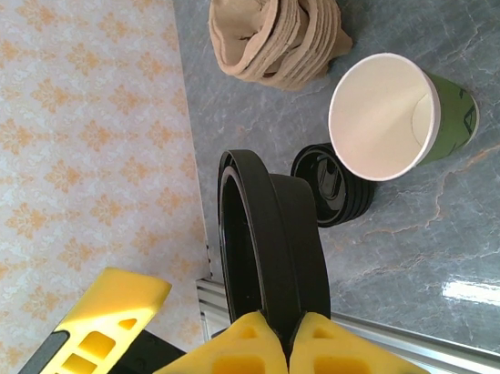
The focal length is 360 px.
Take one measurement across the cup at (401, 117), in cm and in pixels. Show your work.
True size ≈ 8.2 cm
Edge pixels: (374, 55), (421, 163)
Size in the image = √((421 - 374)² + (163 - 55)²) = 118 px
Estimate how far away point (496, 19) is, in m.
0.282
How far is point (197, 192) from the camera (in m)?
0.797
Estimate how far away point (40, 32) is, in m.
0.617
